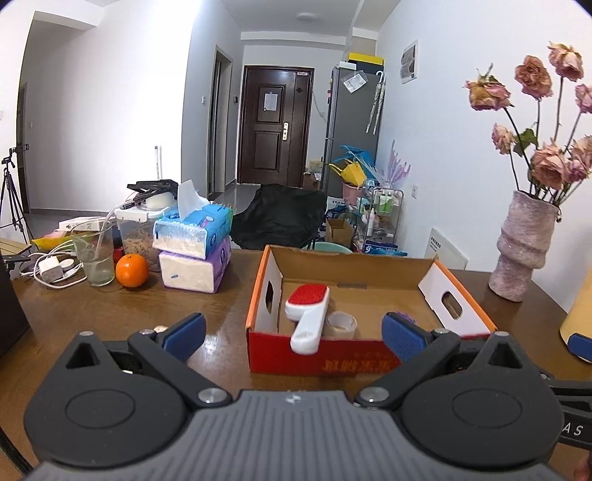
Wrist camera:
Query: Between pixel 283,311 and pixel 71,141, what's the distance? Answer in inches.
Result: 139.7 inches
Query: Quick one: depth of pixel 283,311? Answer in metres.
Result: 0.426 metres
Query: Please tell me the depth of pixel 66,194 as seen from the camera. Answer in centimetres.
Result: 259.8 centimetres
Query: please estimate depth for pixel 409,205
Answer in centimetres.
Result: 187.0 centimetres
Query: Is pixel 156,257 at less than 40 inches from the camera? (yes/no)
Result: yes
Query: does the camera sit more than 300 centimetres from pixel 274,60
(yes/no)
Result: yes
